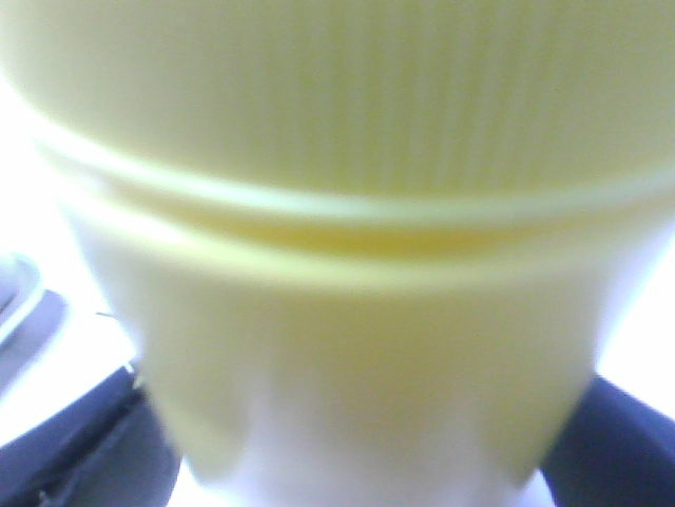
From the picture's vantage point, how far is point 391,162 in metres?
0.14

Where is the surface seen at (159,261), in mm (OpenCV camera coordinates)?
(-50, 6, 149)

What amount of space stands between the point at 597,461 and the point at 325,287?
0.06m

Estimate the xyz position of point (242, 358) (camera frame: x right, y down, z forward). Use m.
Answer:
(-0.020, 0.026, 0.114)

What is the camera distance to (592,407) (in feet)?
0.28

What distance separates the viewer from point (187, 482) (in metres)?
0.16

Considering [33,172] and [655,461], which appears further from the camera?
[33,172]

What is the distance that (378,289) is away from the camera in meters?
0.12

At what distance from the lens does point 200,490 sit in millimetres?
122

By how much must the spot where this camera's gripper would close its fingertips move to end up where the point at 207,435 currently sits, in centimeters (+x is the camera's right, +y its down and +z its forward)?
(-3.1, 1.2, 0.1)

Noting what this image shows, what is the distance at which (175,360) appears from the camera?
0.12m

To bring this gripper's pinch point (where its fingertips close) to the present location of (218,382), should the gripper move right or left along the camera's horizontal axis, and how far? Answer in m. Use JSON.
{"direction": "left", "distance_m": 0.029}

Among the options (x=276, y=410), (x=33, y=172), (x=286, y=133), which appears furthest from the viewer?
(x=33, y=172)

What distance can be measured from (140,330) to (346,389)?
0.06m

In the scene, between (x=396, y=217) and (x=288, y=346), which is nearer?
(x=288, y=346)

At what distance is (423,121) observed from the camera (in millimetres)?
136

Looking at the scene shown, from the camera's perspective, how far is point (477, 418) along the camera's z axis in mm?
105

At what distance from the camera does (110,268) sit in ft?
0.56

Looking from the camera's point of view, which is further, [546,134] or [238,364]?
[546,134]

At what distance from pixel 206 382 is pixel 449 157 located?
0.09m

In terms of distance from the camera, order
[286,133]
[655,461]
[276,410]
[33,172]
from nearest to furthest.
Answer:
[655,461] < [276,410] < [286,133] < [33,172]

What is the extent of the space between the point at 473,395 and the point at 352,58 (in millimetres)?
81

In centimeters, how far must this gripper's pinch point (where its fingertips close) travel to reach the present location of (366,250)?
3.4

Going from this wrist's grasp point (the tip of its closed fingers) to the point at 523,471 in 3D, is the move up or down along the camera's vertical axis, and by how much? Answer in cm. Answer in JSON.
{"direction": "down", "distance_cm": 2.1}

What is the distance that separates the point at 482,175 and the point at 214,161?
0.250 feet

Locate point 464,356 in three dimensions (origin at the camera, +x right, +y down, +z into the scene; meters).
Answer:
(0.027, 0.024, 0.107)

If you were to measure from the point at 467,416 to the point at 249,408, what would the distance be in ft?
0.15
